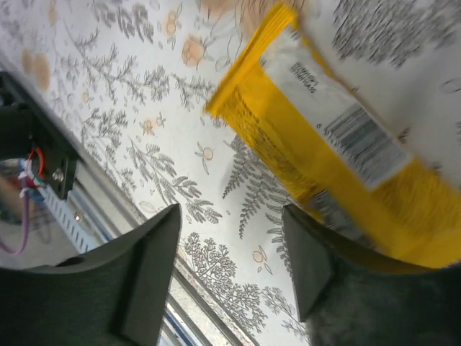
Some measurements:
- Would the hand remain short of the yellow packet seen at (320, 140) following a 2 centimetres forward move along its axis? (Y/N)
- N
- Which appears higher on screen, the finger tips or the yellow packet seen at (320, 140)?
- the yellow packet seen at (320, 140)
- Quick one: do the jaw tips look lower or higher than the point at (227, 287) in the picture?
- higher
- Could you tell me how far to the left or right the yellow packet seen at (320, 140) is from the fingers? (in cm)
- 3.9 centimetres right
